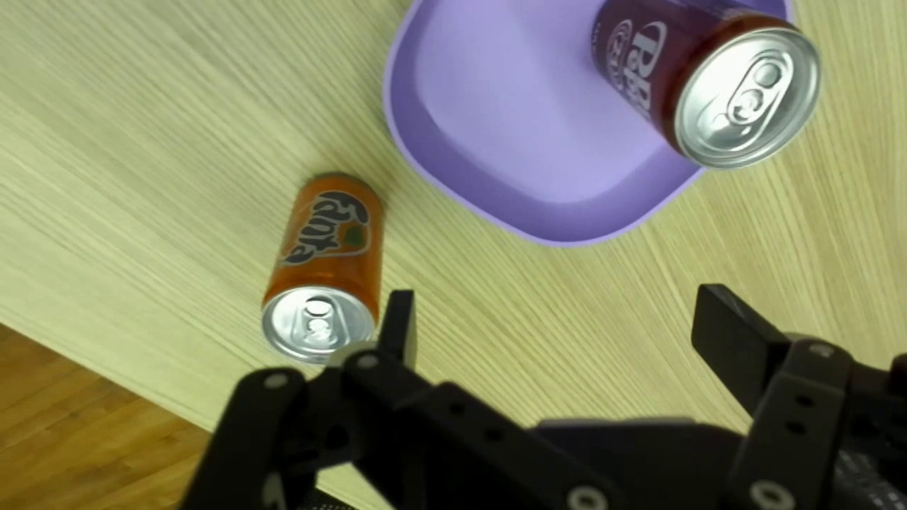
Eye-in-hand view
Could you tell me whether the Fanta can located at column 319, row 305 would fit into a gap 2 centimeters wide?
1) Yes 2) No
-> 2)
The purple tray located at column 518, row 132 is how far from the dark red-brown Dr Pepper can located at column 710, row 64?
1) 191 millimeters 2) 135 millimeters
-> 2)
